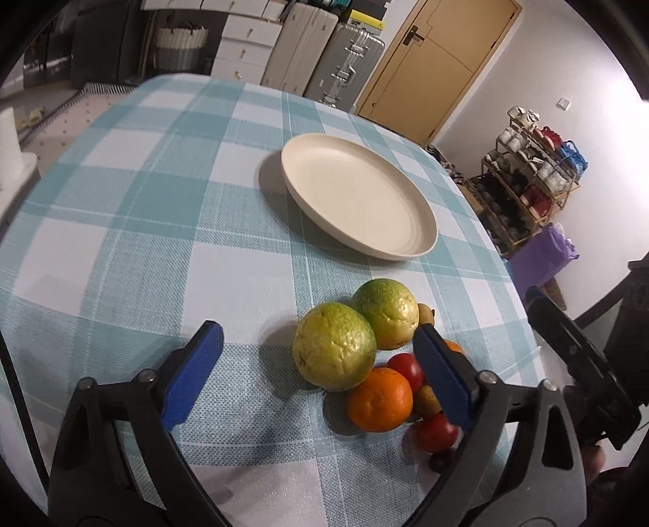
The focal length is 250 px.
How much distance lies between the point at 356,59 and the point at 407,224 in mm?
1708

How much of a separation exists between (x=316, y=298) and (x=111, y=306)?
167 mm

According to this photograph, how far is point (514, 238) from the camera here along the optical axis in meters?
1.506

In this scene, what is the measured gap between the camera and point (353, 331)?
143 millimetres

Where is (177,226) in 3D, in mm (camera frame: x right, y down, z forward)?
(-123, -24, 193)

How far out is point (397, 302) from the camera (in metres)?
0.168

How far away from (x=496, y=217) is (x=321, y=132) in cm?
189.2

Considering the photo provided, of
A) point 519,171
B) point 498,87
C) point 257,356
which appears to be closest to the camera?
point 257,356

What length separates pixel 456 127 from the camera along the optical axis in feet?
7.722

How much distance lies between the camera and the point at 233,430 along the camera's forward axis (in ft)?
0.398

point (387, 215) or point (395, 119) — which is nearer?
point (387, 215)

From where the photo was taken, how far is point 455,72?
1.874 meters

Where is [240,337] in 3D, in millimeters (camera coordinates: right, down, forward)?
(-55, 59, 163)

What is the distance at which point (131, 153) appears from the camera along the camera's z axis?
0.711 ft

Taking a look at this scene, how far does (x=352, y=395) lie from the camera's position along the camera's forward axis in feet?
0.489

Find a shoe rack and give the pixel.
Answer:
(527, 183)

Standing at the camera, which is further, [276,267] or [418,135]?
[418,135]

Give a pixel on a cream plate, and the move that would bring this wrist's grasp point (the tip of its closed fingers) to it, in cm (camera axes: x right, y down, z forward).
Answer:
(365, 199), offset (6.2, -10.6, 18.5)

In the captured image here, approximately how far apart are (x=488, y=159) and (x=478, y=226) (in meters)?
1.773
